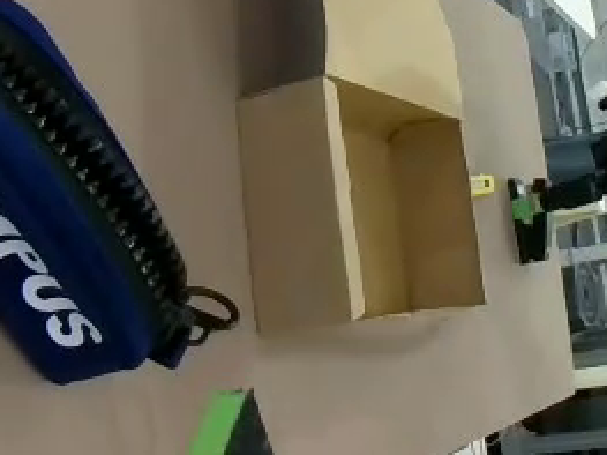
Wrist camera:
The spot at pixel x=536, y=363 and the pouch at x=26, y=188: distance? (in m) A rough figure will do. 0.86
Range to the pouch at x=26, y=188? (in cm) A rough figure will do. 37
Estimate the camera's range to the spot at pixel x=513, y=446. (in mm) 2879
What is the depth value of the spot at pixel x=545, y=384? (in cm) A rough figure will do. 110
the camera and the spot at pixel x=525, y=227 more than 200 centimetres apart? No
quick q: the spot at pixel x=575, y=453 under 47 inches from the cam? No
